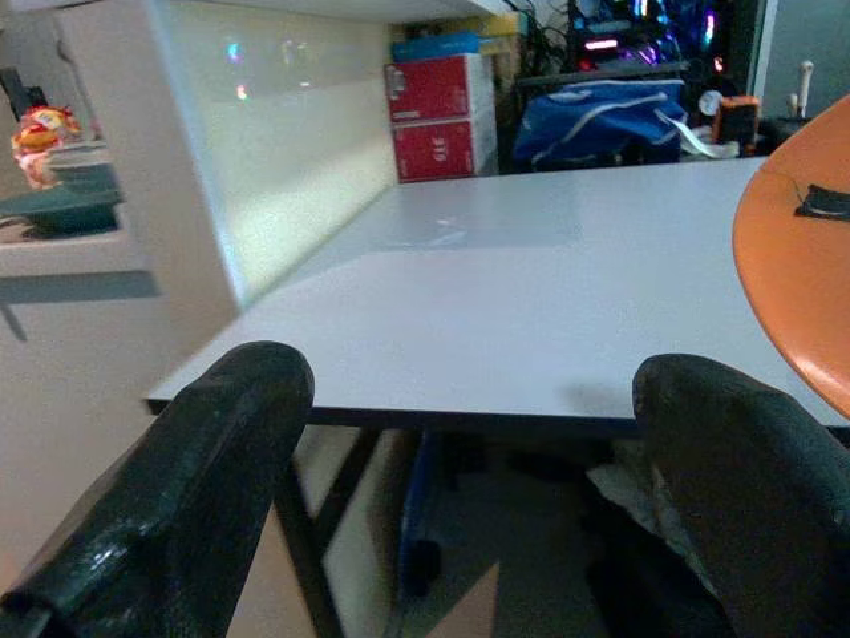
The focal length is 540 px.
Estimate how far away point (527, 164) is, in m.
1.062
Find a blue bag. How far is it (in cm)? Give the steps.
Location: (591, 118)
Edge pixels: (519, 129), (683, 110)
Size in the image = sqrt((683 - 519)^2 + (129 - 110)^2) = 165 px
True size ≈ 29.2 cm
Depth = focal length * true size / size in the image = 540 * 29.2 / 165 = 95.6 cm
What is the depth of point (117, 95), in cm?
45.9
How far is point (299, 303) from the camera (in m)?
0.527
